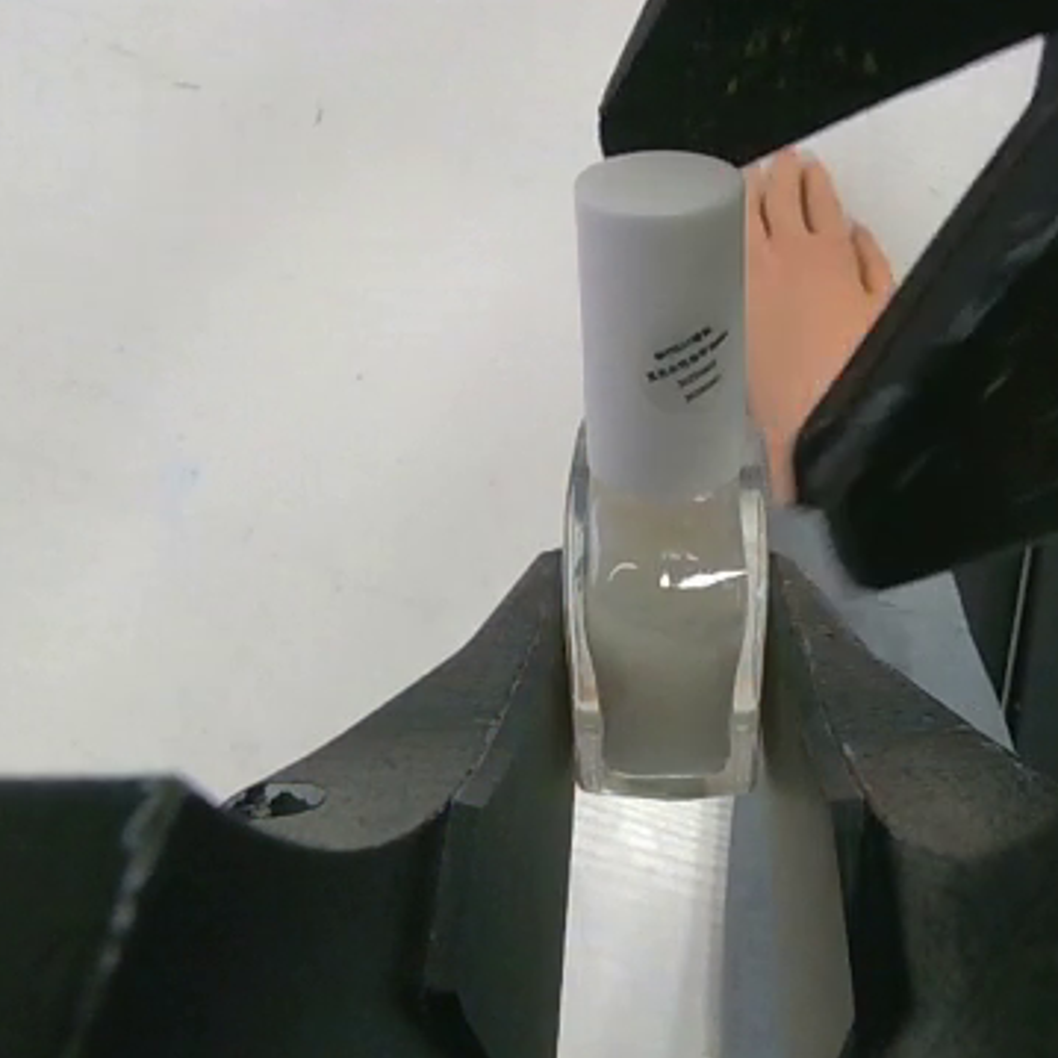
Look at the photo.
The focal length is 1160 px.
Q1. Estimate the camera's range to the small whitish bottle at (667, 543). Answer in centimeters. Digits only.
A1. 11

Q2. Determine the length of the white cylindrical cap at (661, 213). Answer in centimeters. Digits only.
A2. 3

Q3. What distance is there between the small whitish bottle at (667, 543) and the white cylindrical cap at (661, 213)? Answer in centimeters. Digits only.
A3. 3

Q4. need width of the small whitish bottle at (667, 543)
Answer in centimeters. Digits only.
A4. 2

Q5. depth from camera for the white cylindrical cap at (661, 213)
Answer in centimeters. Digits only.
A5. 10

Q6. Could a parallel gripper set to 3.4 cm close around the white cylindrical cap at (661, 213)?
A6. Yes.

